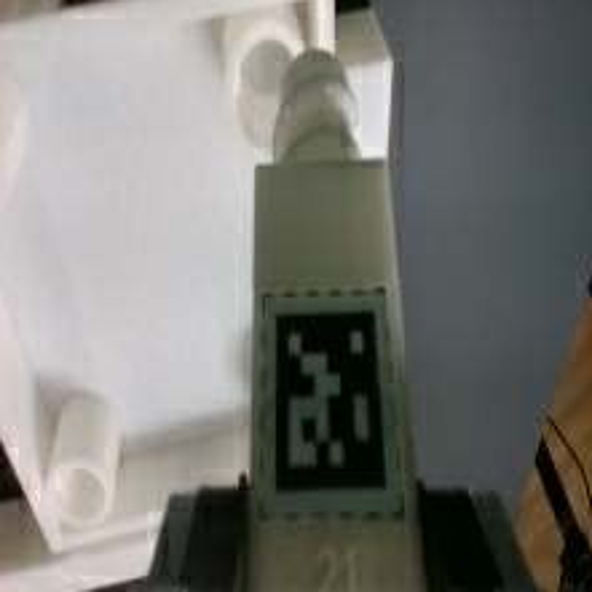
* **direct distance the surface at column 269, row 135–the surface at column 504, row 496:** 29 centimeters.
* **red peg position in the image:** Not in view.
* **less depth (the large flat white panel at pixel column 119, row 239 vs the surface at column 389, row 62):** The surface at column 389, row 62.
* **range to the short white peg at pixel column 84, row 459:** 22 centimeters.
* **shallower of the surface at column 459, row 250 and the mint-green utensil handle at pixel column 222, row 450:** Can't see any mint-green utensil handle.
